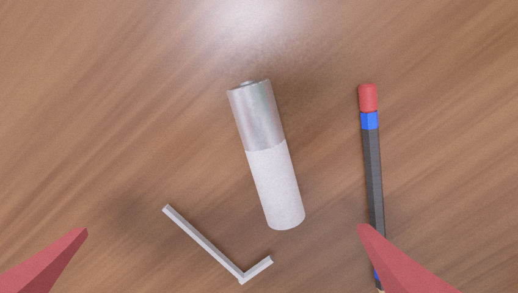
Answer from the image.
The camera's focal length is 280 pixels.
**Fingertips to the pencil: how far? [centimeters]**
7.1

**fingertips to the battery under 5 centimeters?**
yes

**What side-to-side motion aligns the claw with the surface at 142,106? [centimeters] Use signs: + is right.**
-3.9

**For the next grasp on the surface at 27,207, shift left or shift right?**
left

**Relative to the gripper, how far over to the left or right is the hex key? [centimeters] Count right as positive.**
-0.9

